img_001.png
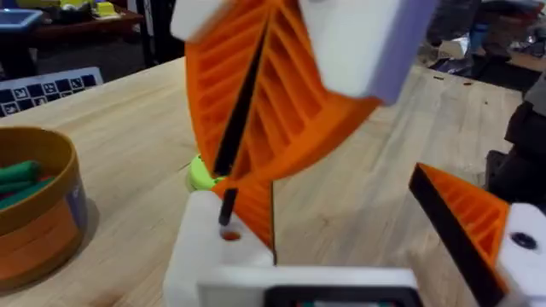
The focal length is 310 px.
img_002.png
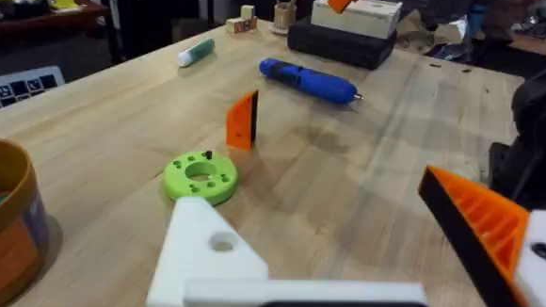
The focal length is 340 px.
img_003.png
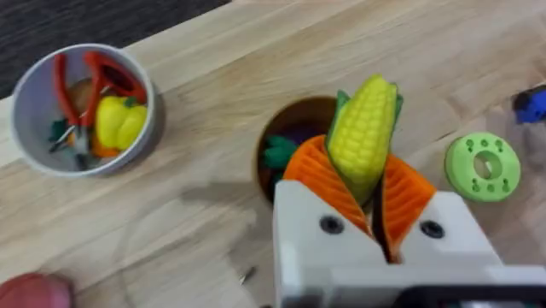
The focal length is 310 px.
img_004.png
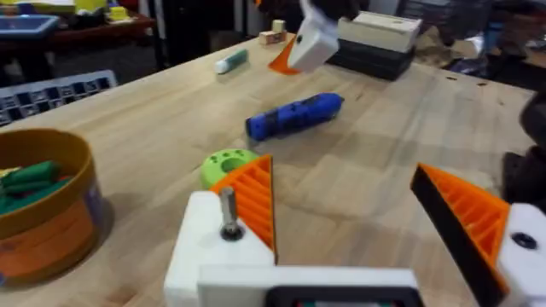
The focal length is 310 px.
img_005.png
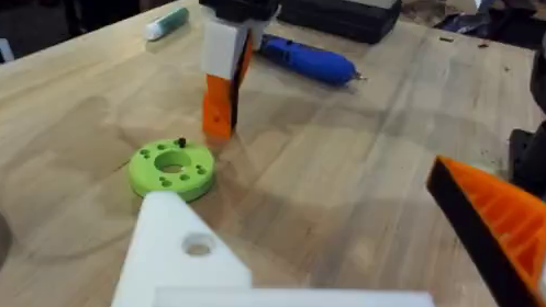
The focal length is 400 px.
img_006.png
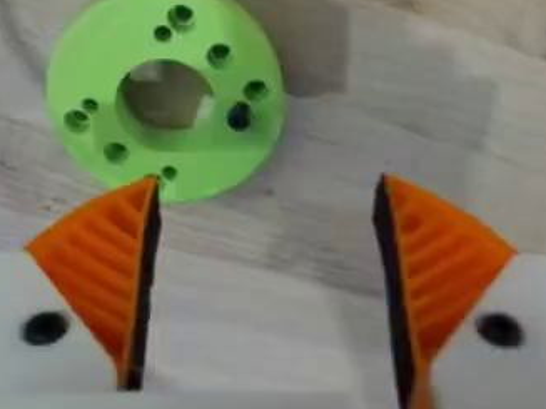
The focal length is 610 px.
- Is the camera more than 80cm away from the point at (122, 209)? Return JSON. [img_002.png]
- {"answer": false}
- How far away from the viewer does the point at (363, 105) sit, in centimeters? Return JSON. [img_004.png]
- {"answer_cm": 65.3}
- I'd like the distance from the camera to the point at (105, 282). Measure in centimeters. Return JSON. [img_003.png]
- {"answer_cm": 37.0}
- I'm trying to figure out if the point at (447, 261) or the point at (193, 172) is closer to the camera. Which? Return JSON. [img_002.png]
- {"answer": "point at (447, 261)"}
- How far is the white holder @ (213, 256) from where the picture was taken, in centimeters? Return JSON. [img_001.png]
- {"answer_cm": 10.1}
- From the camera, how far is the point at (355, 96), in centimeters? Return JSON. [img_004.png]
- {"answer_cm": 68.6}
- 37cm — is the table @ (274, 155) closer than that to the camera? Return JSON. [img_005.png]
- {"answer": false}
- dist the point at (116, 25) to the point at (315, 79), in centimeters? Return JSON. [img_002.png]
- {"answer_cm": 264.5}
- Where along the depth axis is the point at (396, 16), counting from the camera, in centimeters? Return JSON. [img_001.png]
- {"answer_cm": 8.9}
